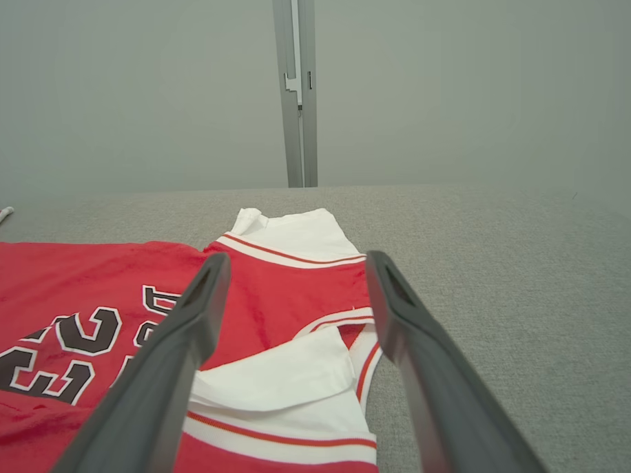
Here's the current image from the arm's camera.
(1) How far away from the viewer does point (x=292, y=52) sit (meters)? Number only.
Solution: 0.705
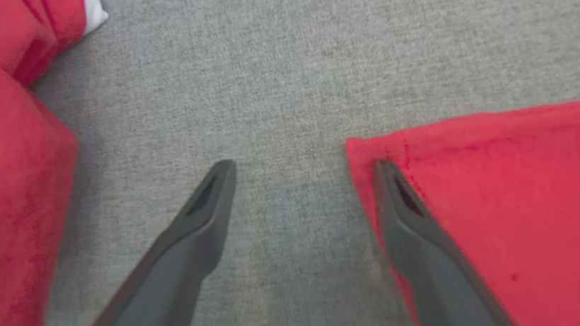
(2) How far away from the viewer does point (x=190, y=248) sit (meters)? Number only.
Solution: 0.075
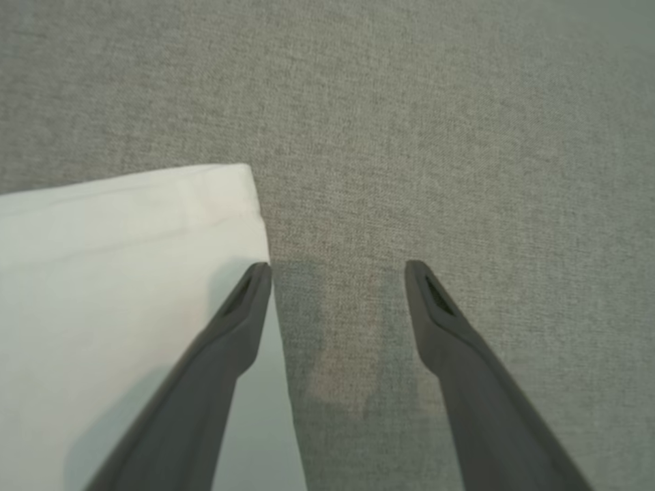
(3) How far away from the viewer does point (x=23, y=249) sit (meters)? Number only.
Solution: 0.096
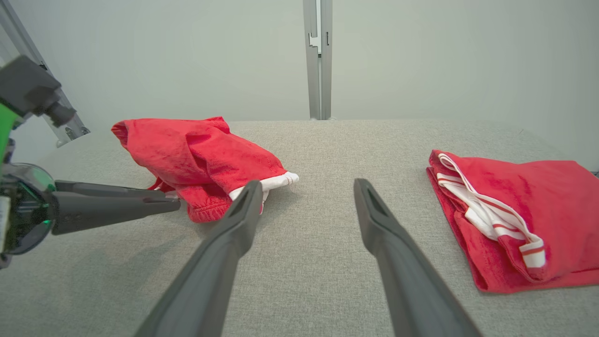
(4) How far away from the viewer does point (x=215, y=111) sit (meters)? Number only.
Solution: 0.856
